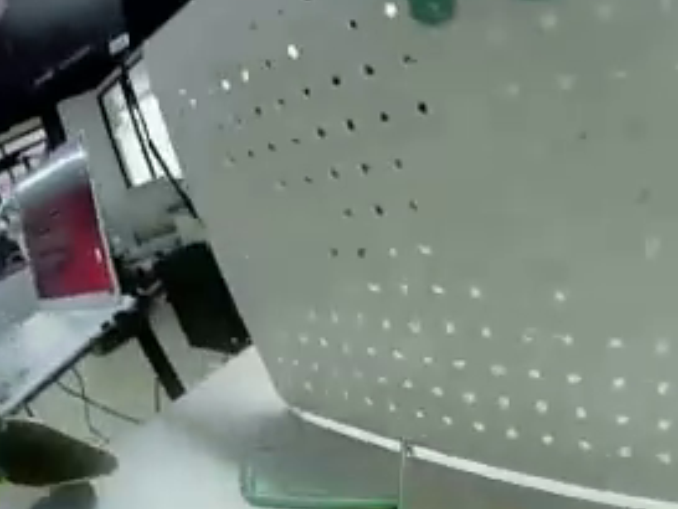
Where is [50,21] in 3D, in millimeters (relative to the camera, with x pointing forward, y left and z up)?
(555, 378, 298)

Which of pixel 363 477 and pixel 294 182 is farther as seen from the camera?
pixel 363 477

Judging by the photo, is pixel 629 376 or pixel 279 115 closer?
pixel 629 376

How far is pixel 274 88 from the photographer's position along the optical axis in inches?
12.69

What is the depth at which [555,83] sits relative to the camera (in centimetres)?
20.1

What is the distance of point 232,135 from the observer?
375 mm

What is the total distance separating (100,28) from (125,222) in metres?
3.913

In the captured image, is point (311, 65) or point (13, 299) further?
point (13, 299)

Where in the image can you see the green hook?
(311, 485)

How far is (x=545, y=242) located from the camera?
0.240 m

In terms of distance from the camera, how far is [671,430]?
8.98 inches

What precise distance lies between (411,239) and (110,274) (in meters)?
0.543

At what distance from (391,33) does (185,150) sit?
0.245m

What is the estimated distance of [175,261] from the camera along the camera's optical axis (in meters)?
2.829

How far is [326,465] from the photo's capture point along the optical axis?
42.7 centimetres

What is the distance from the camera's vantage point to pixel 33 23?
56.2cm

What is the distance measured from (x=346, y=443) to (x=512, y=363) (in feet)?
0.699

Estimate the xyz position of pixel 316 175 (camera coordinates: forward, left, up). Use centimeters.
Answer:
(33.1, 1.4, 5.0)
